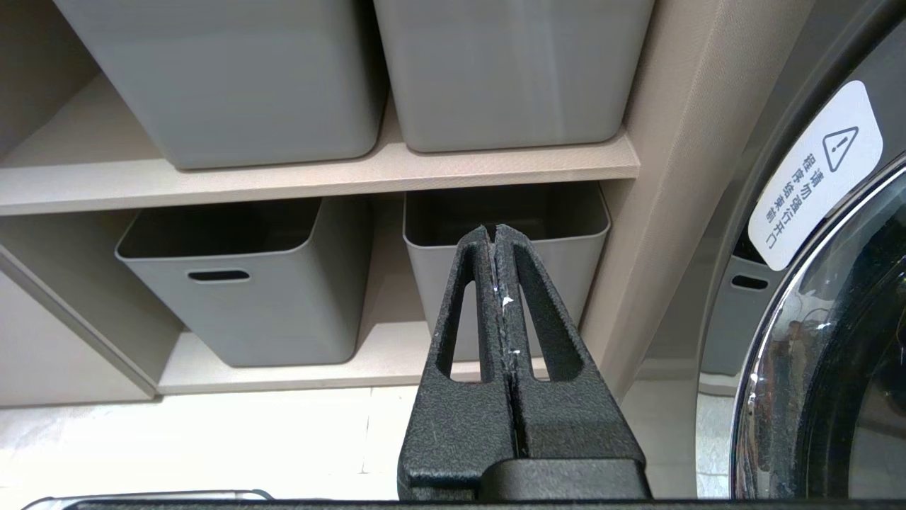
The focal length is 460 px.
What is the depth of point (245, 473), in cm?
71.0
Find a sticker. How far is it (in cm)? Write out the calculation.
Pixel: (832, 158)
Endpoints: (754, 244), (872, 111)
Apparent size = sqrt((872 - 754)^2 + (244 - 111)^2) = 178 px
True size ≈ 8.9 cm
Distance = focal length * true size / apparent size = 460 * 8.9 / 178 = 23.0 cm
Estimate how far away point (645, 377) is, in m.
0.480
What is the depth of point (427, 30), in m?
0.377
